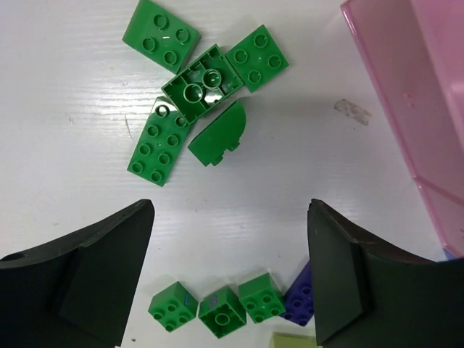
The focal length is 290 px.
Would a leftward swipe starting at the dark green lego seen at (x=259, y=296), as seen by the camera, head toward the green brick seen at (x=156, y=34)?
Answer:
yes
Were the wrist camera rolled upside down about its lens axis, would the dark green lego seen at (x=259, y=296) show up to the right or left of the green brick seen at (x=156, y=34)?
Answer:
left
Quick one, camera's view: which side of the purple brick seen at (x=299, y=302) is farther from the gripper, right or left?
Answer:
right
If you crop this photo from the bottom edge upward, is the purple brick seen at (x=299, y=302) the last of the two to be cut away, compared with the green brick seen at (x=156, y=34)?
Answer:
no
